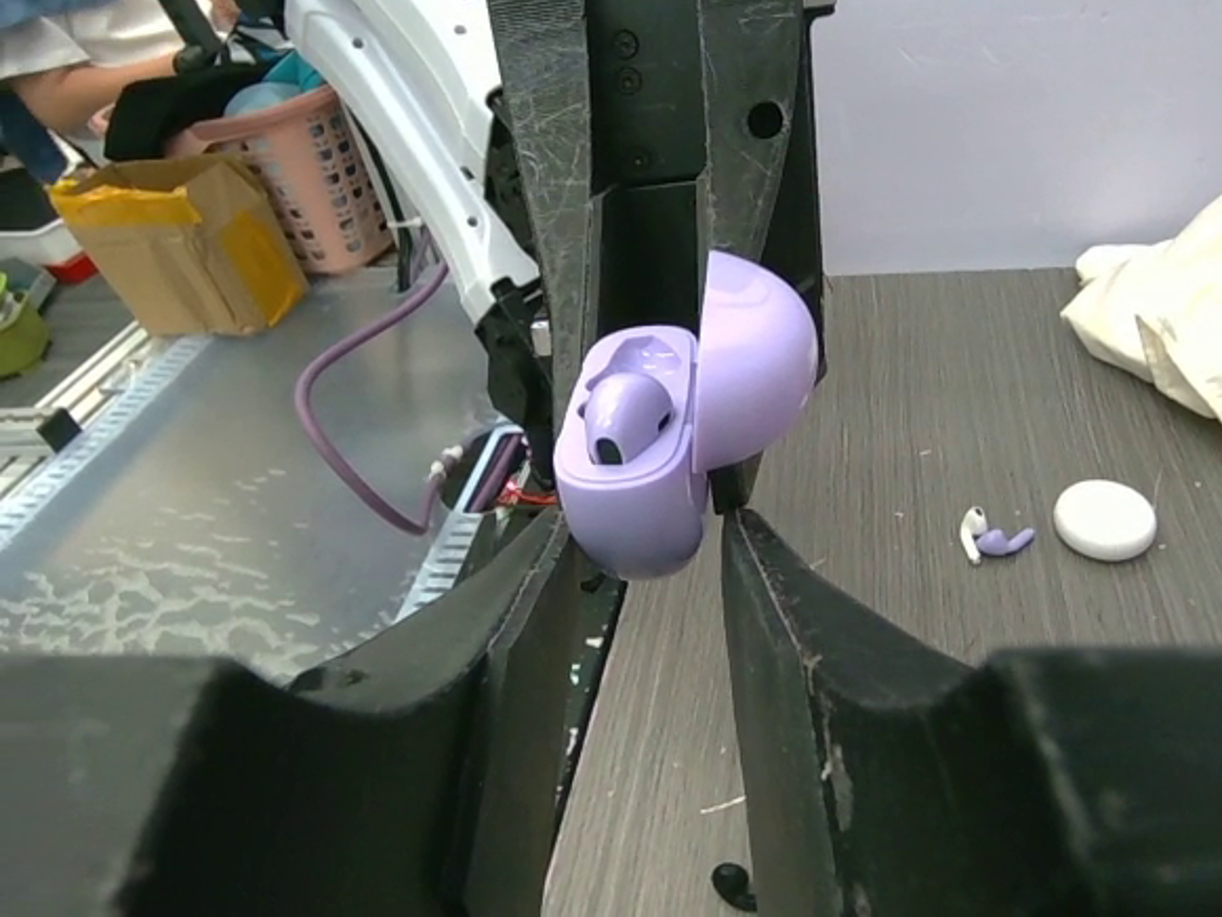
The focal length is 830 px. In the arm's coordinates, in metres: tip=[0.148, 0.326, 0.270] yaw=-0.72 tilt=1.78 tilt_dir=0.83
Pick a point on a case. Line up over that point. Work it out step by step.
Case: at (695, 444)
Where the gripper would land: (649, 520)
Offset right in the image ≈ 0.011 m
Offset up in the image ≈ -0.018 m, after correcting for the viewing angle (in raw pixels, the point is above the landing spot)
Image right, in the arm's axes = (cos(yaw), sin(yaw)) = (cos(-0.72), sin(-0.72)) = (0.752, -0.659)
Image up, in the arm's axes = (-sin(yaw), cos(yaw)) = (0.659, 0.752)
Move = offset right × image right + offset up × image up = 0.011 × (0.752, -0.659) + (-0.018) × (0.659, 0.752) = (-0.004, -0.021) m
New position = tip + move = (0.148, 0.326) + (-0.004, -0.021) = (0.144, 0.305) m
Length of the move = √((-0.004)² + (-0.021)²) = 0.021 m
Lined up already (within 0.02 m)? 0.021 ≥ 0.02, so no
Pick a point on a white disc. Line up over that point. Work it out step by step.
White disc: at (1105, 520)
Where the gripper would land: (649, 520)
Offset right in the image ≈ 0.211 m
Offset up in the image ≈ 0.202 m
Image right, in the arm's axes = (cos(yaw), sin(yaw)) = (cos(-0.72), sin(-0.72)) = (0.752, -0.659)
Image up, in the arm's axes = (-sin(yaw), cos(yaw)) = (0.659, 0.752)
Move = offset right × image right + offset up × image up = 0.211 × (0.752, -0.659) + 0.202 × (0.659, 0.752) = (0.292, 0.013) m
New position = tip + move = (0.148, 0.326) + (0.292, 0.013) = (0.440, 0.339) m
Length of the move = √(0.292² + 0.013²) = 0.292 m
Lined up already (within 0.02 m)? 0.292 ≥ 0.02, so no
